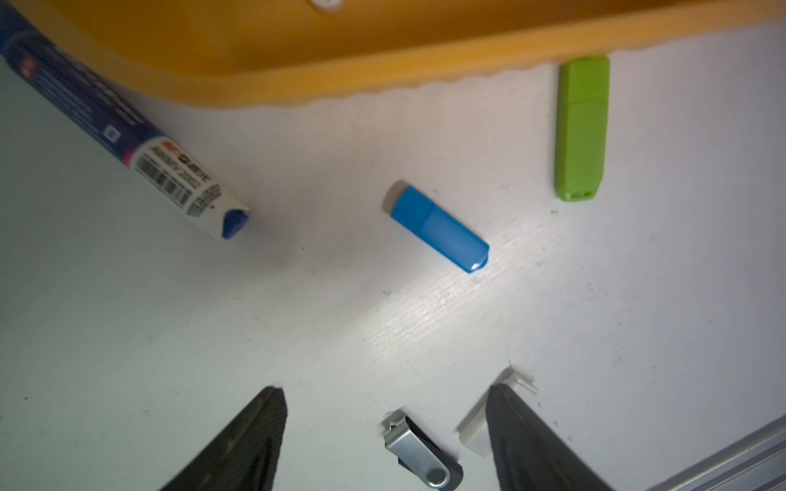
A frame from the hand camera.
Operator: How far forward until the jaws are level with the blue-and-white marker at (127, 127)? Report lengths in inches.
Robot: 2.1 in
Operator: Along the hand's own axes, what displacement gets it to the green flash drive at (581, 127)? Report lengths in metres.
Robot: right: 0.084 m, up: 0.076 m, forward: 0.067 m
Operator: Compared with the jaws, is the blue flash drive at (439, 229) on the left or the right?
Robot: right
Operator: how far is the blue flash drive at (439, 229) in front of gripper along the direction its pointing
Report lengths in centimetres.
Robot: 5.8 cm
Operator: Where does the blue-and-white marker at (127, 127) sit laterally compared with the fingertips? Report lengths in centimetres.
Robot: left: 10.3 cm
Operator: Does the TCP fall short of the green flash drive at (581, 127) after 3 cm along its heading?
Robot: yes
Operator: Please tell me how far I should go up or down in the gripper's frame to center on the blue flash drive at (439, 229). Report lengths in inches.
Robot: up: 1.3 in
